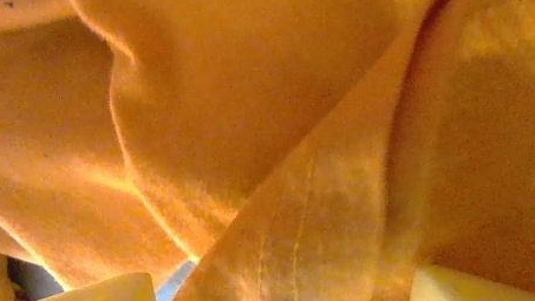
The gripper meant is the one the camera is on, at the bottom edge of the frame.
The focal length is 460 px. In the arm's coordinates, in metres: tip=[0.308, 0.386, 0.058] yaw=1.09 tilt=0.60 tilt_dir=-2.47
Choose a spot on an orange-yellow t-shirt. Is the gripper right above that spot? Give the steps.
Orange-yellow t-shirt: pixel (295, 264)
Spot straight below the gripper: (283, 290)
Offset right in the picture ~ 0.006 m
Offset up in the picture ~ 0.010 m
Picture right, in the arm's axes = (cos(yaw), sin(yaw)) = (cos(1.09), sin(1.09)) = (0.462, 0.887)
Picture up, in the arm's axes = (-sin(yaw), cos(yaw)) = (-0.887, 0.462)
Move = offset right * picture right + offset up * picture up = 0.006 * (0.462, 0.887) + 0.010 * (-0.887, 0.462) = (-0.006, 0.010) m
New position = tip + move = (0.308, 0.386) + (-0.006, 0.010) = (0.302, 0.396) m
Distance to move = sqrt((-0.006)**2 + 0.010**2) = 0.012 m
Lined up (within 0.02 m)? 0.012 < 0.02, so yes
